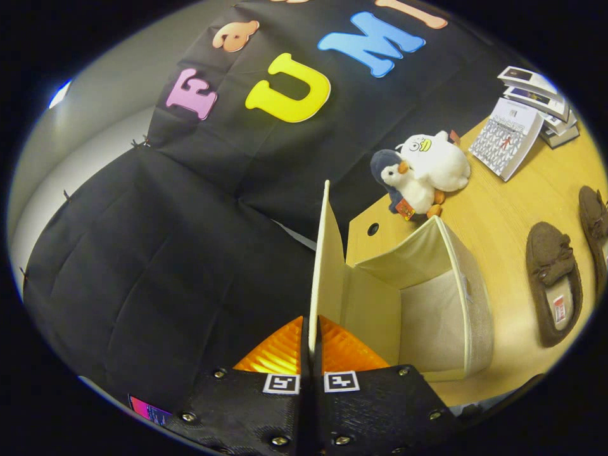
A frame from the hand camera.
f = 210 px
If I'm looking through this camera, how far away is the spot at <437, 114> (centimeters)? Around 54.1 centimeters.
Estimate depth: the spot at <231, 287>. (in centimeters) Around 80.6 centimeters.
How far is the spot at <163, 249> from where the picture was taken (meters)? Around 0.735 meters.
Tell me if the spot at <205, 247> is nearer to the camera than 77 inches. Yes.
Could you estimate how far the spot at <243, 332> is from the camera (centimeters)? Around 72.7 centimeters.
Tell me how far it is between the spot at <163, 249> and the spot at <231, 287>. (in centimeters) Around 35.3 centimeters.
